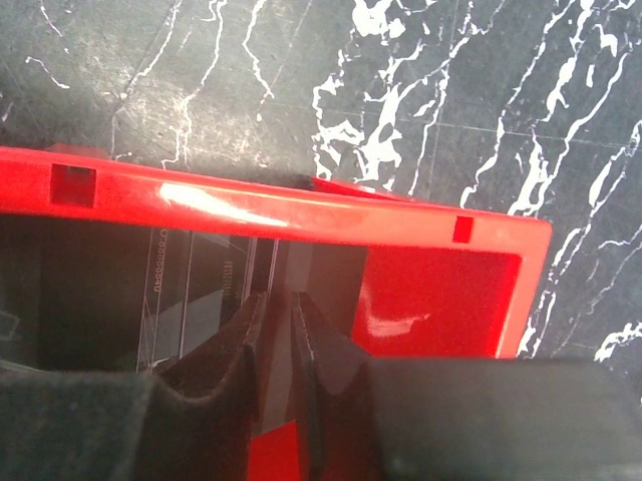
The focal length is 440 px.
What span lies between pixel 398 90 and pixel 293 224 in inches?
4.82

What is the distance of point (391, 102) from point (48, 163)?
5.87 inches

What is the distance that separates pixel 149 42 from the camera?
13.7 cm

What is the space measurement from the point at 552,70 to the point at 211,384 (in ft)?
0.772

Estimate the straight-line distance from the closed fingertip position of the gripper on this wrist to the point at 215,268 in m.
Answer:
0.029

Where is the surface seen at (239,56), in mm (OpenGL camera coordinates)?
(-29, 65, -152)

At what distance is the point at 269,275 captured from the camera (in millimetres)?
170

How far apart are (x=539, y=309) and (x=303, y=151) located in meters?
0.188

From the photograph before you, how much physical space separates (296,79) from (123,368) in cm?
12.6

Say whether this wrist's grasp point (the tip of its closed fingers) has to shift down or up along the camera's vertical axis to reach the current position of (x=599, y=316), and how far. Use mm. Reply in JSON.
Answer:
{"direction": "down", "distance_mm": 31}

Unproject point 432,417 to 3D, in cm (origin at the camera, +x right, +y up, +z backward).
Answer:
(0.8, -1.3, -3.2)

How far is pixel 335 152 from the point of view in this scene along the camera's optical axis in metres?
0.180

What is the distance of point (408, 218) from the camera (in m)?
0.103

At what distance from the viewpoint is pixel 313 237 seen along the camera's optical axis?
9.3cm

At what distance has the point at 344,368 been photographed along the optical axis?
0.265 feet

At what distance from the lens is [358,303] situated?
0.626 feet

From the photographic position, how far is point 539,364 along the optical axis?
0.117ft

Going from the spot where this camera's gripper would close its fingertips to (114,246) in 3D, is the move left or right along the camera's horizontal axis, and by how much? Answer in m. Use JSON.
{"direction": "left", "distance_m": 0.054}

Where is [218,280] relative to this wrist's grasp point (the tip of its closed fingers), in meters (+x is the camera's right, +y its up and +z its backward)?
(-0.024, 0.006, -0.013)

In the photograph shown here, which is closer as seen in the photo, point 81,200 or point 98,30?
point 81,200

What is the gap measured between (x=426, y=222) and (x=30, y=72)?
123mm

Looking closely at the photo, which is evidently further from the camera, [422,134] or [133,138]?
[422,134]

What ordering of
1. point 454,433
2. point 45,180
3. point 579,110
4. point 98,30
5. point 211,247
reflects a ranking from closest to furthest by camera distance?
point 454,433 < point 45,180 < point 98,30 < point 211,247 < point 579,110

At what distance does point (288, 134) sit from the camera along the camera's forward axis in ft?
0.553

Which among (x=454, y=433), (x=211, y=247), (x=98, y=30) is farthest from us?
(x=211, y=247)

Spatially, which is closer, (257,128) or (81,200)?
(81,200)

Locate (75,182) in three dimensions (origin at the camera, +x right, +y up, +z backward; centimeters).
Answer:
(-4.1, 1.0, -6.9)
